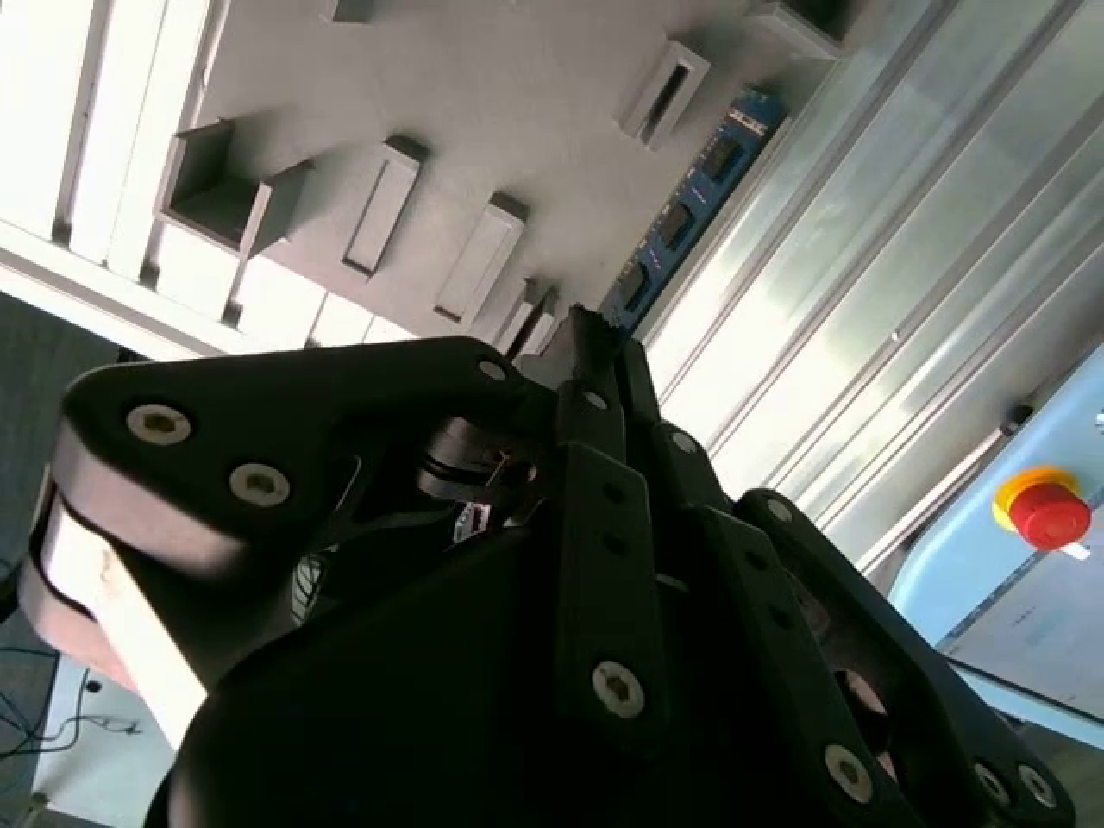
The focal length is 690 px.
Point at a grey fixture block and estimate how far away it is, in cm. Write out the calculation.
Pixel: (668, 90)
Endpoints: (643, 82), (685, 107)
Span in the image = sqrt((685 - 643)^2 + (107 - 82)^2) = 49 px
Real span: about 1.7 cm
Distance from the camera = focal length * real span / span in the image = 690 * 1.7 / 49 = 23.9 cm
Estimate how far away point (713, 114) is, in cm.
26.6
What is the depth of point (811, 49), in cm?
22.9
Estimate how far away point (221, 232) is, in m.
0.262
